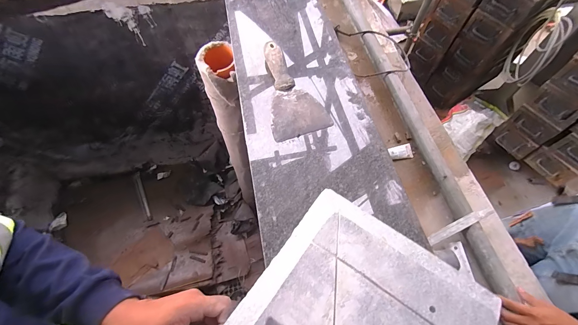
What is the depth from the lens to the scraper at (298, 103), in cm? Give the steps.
Edge pixels: (273, 41), (303, 135)
Physical size parallel to the image plane ≈ 16.2 cm
Size in pixels = √((303 - 273)² + (135 - 41)²) = 99 px
Focal length ≈ 270 px
Distance from the camera = focal length × physical size / size in pixels = 270 × 16.2 / 99 = 44.2 cm
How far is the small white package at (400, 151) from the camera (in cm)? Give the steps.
Edge pixels: (389, 155), (411, 150)
Physical size parallel to the image plane ≈ 7.2 cm
Size in pixels = √((411 - 389)² + (155 - 150)²) = 23 px
Distance from the camera = focal length × physical size / size in pixels = 270 × 7.2 / 23 = 84.5 cm
